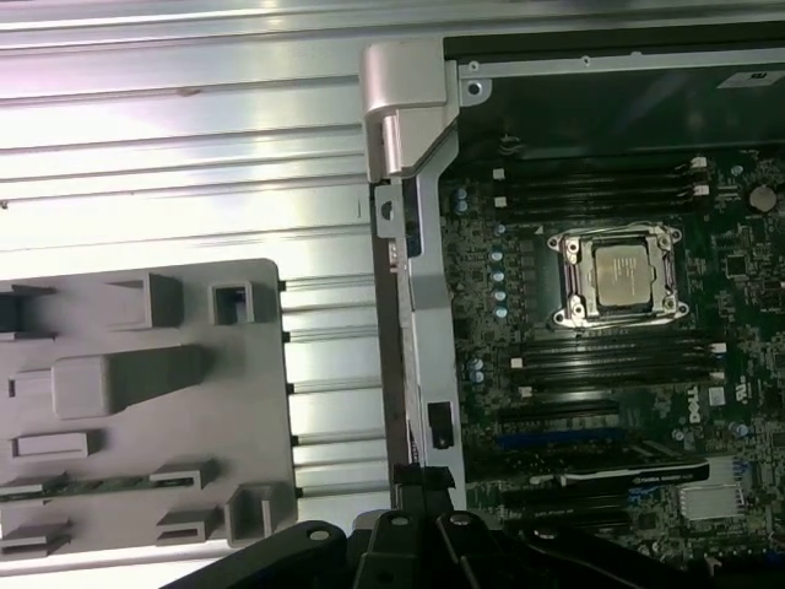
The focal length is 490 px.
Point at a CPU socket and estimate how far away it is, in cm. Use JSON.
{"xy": [620, 269], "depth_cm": 35.3}
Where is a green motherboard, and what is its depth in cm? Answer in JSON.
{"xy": [682, 377], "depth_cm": 35.6}
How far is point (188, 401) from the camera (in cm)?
36.4
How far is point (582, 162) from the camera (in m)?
0.362
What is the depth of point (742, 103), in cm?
28.0
